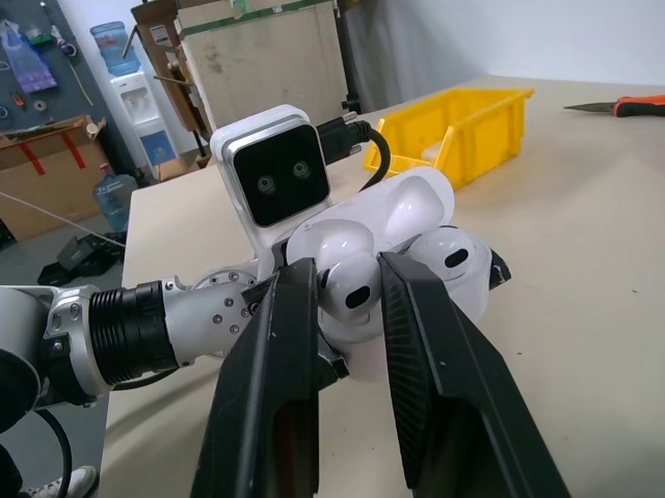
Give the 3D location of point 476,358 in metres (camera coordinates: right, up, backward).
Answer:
(0.024, -0.018, -0.065)

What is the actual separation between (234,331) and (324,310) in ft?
0.558

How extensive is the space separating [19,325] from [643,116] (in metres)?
0.701

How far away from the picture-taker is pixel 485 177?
1.604ft

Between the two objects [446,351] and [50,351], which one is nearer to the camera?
[446,351]

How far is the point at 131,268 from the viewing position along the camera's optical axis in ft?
1.666

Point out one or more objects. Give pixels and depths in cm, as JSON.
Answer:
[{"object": "earbuds", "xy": [349, 285], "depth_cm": 10.1}]

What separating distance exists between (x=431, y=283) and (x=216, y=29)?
44.30 inches

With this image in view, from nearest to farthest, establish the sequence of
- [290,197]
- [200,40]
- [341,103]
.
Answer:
[290,197], [200,40], [341,103]

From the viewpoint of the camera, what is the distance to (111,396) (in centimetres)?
31.2

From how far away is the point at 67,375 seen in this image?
0.233m

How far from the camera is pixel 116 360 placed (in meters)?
0.242

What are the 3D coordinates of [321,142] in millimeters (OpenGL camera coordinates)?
(-3, 54, -213)

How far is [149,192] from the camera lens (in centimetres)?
75.4

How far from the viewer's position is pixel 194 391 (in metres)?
0.297

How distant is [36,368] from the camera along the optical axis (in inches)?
8.80

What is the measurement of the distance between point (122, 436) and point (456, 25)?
102.3 cm

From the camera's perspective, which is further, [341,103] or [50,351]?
[341,103]
